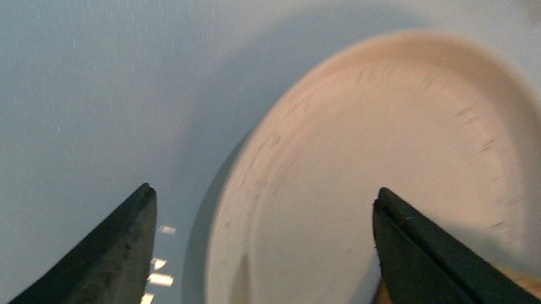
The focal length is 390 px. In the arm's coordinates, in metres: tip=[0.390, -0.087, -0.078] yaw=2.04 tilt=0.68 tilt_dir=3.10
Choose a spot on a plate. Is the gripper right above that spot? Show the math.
Plate: pixel (418, 113)
Spot straight below the gripper: (177, 172)
Gap right in the picture ≈ 0.131 m
Gap up in the picture ≈ 0.032 m
Picture right, in the arm's axes = (cos(yaw), sin(yaw)) = (cos(2.04), sin(2.04)) = (-0.452, 0.892)
Picture up, in the arm's axes = (-sin(yaw), cos(yaw)) = (-0.892, -0.452)
Move = gap right * picture right + gap up * picture up = 0.131 * (-0.452, 0.892) + 0.032 * (-0.892, -0.452) = (-0.088, 0.102) m
Goal = tip + move = (0.390, -0.087) + (-0.088, 0.102) = (0.302, 0.015) m
Length of the move = sqrt((-0.088)^2 + 0.102^2) = 0.135 m
Lined up (within 0.02 m)? 0.135 >= 0.02, so no
